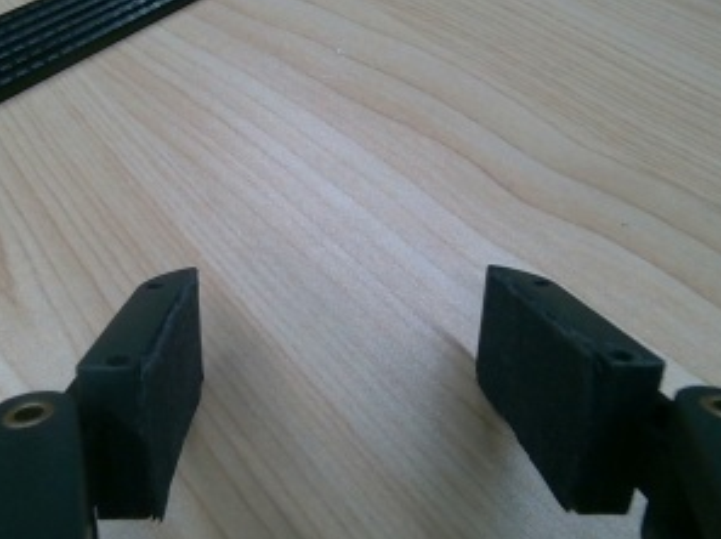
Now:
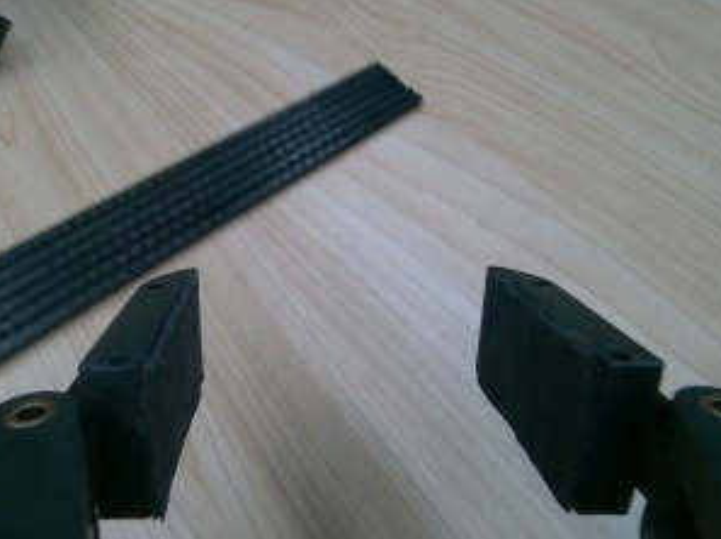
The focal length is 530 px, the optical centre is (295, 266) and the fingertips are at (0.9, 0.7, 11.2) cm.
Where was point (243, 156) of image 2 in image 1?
[85, 2]
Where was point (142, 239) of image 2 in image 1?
out of view
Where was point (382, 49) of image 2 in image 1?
out of view
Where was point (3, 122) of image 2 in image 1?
out of view
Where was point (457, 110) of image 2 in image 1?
out of view
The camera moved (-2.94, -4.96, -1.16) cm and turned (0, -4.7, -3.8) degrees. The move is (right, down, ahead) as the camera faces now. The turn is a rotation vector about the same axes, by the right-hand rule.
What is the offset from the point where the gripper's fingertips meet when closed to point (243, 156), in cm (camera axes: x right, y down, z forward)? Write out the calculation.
Same point in image 1: (85, 2)
Lens distortion: small
Without the rotation = (85, 2) rotated by (0, 4.7, 3.8) degrees = (151, -2)
Disparity in y = -2 - 156 = -158 px
Pixels from centre = -2 - 266 = -268 px
Depth = (focal length * move down - pixels from centre * move ahead) / disparity = (530 * (-4.96) - (-268) * (-1.16)) / (-158) = (-2628.8 - 310.88) / (-158) = -2939.68 / (-158) = 18.6 cm
Right of the camera = (x - centre x) * depth / focal length = (243 - 295) * 18.6 / 530 = -1.8 cm
Down from the camera = (y - centre y) * depth / focal length = (156 - 266) * 18.6 / 530 = -3.9 cm
Offset = (right, down, depth) - fingertips = (-1.8, -3.9, 18.6) - (0.9, 0.7, 11.2) = (-2.7, -4.6, 7.4) cm
Would the fingertips close on that exact spot? no
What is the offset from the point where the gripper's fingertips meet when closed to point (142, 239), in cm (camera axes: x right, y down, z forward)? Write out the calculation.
Same point in image 1: out of view, so can't triangulate
Depth by eye: about 16.7 cm
Right of the camera = (x - centre x) * depth / focal length = (142 - 295) * 16.7 / 530 = -4.8 cm
Down from the camera = (y - centre y) * depth / focal length = (239 - 266) * 16.7 / 530 = -0.9 cm
Offset = (right, down, depth) - fingertips = (-4.8, -0.9, 16.7) - (0.9, 0.7, 11.2) = (-5.7, -1.6, 5.5) cm
Would the fingertips close on that exact spot? no
